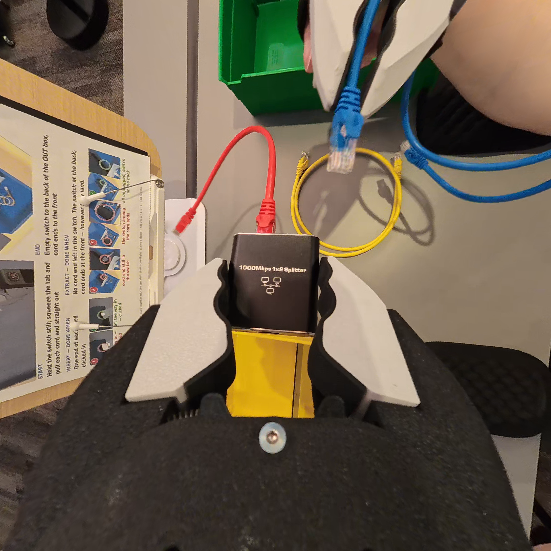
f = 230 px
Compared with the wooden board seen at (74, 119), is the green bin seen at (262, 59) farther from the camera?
yep
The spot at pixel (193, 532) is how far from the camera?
It's roughly 3.8 cm from the lens.
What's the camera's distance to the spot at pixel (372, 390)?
Estimated at 6.3 cm.
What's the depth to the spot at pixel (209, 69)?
Estimated at 44.0 cm.
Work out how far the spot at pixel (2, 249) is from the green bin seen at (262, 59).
Somewhere around 47.1 cm.
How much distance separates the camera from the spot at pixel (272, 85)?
That's 33.3 cm.
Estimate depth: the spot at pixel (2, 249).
Looks like 21.9 cm.
